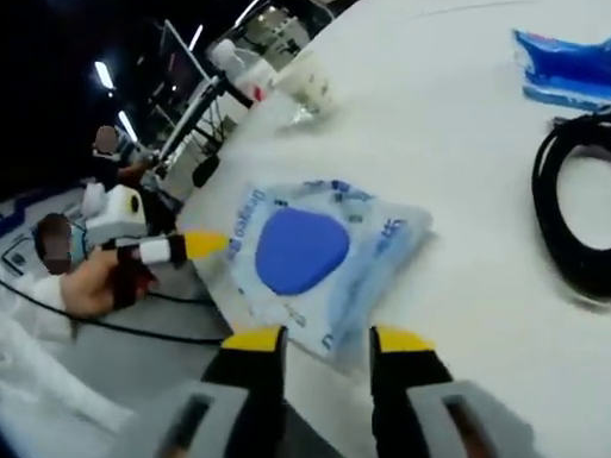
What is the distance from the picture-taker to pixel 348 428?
11.4cm

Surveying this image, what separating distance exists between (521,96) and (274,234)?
0.258 m

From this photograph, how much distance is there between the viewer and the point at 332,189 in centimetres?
21.5

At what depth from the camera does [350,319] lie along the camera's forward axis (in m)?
0.144

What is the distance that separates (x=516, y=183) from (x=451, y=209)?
0.157ft

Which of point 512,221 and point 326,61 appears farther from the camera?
point 326,61

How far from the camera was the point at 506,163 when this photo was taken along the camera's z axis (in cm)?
12.0

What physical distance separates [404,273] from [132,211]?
29.9 centimetres

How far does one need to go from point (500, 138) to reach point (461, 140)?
3.2 cm

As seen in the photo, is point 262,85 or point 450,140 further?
point 262,85

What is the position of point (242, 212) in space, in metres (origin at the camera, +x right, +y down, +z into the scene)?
(-0.074, -0.019, 0.287)

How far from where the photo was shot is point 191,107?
1.808ft

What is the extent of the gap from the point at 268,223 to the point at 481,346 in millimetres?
218

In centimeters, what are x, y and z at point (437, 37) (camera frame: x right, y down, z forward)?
(17.9, -26.7, 23.4)

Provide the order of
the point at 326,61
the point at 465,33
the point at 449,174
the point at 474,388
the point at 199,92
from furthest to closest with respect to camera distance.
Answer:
the point at 199,92, the point at 326,61, the point at 465,33, the point at 449,174, the point at 474,388

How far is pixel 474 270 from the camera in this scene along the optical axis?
11.3 cm

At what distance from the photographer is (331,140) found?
0.273 meters

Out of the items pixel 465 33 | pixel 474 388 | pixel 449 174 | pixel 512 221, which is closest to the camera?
pixel 474 388

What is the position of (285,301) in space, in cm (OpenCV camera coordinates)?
(-1.6, 5.8, 19.2)

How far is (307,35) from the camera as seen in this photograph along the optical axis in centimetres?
299.5

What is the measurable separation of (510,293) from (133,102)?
220.55 inches

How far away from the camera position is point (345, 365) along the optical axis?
0.139 meters
